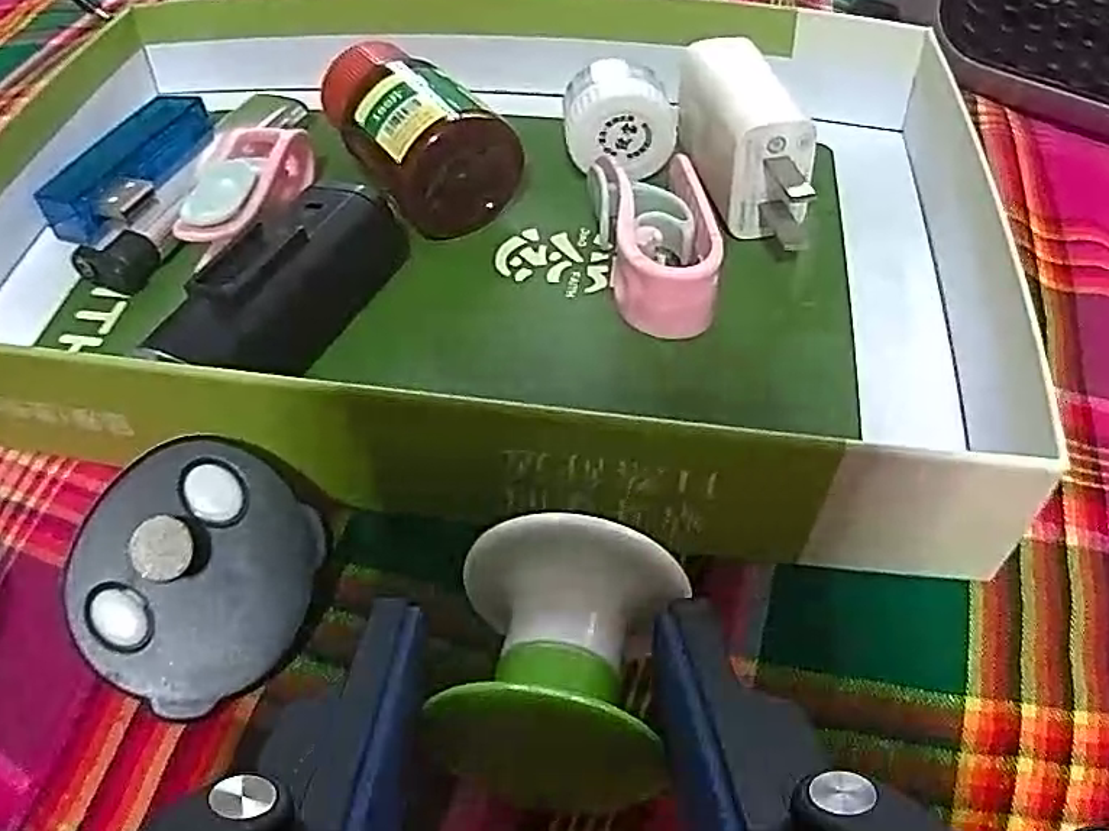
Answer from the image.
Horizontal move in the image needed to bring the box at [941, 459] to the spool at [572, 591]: left.
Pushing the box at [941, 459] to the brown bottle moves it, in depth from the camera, farther
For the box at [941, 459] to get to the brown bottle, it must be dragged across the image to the left.
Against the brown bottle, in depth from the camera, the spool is closer.
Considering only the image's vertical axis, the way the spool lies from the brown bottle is down.
